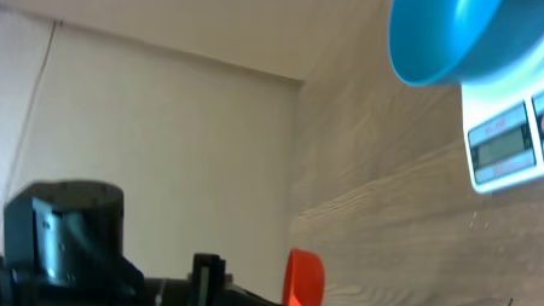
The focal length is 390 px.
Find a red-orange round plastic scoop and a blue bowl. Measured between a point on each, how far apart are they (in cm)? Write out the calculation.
Red-orange round plastic scoop: pixel (305, 272), depth ~ 31.5 cm
Blue bowl: pixel (463, 29), depth ~ 36.9 cm
Gap in the image plane ~ 26.7 cm
Depth gap = 36.9 - 31.5 = 5.4 cm
Straight-line distance = sqrt(gap in the image plane**2 + depth gap**2) = sqrt(26.7**2 + 5.4**2) = 27.2 cm
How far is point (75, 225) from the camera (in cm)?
24.4
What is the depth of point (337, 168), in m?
0.749
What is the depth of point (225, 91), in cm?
102.8
